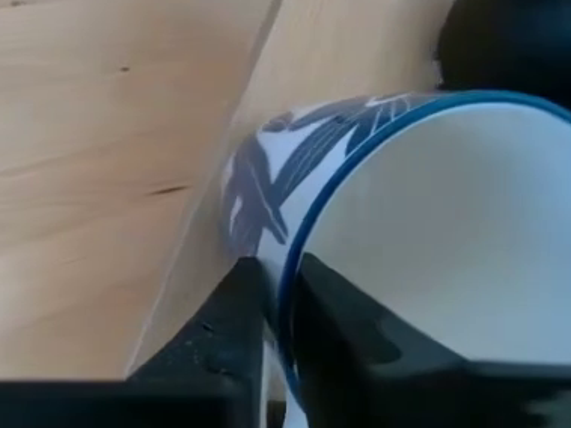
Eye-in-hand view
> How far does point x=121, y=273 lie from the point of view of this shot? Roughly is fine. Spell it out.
Thirteen inches
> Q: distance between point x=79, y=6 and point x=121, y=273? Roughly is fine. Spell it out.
Seven inches
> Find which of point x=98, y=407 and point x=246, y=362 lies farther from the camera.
Point x=246, y=362
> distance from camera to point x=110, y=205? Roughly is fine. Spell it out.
Twelve inches
